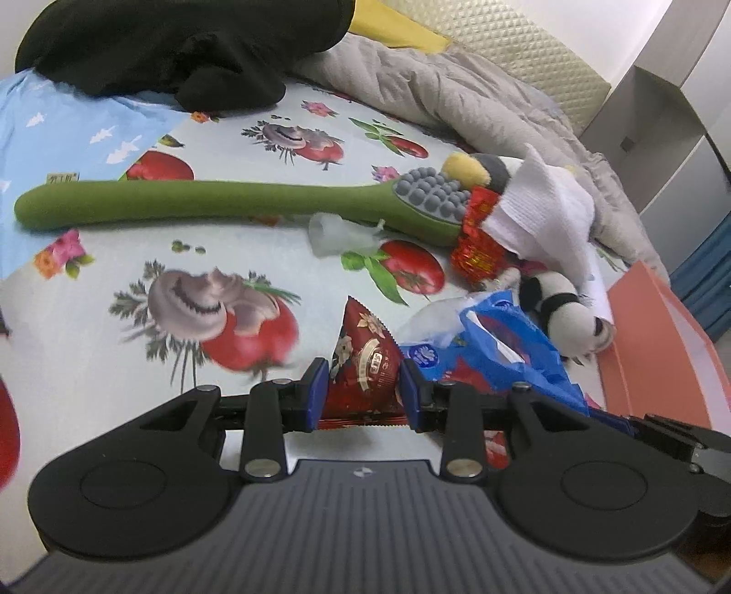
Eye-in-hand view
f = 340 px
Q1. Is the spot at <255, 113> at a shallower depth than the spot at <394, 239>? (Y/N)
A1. N

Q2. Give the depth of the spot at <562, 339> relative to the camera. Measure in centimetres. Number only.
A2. 30.8

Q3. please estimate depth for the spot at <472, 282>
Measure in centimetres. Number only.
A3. 33.7

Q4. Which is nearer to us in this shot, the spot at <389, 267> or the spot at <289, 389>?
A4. spot at <289, 389>

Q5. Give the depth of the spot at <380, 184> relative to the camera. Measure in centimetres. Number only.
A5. 32.5

